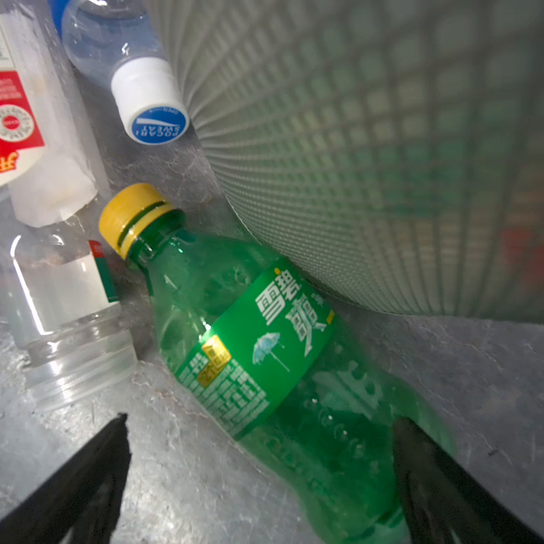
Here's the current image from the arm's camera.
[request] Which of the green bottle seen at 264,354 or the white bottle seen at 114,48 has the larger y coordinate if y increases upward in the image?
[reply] the white bottle
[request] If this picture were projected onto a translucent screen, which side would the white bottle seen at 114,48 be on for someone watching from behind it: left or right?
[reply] right
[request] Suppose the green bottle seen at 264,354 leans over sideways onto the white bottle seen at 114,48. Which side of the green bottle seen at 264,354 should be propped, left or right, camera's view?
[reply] left
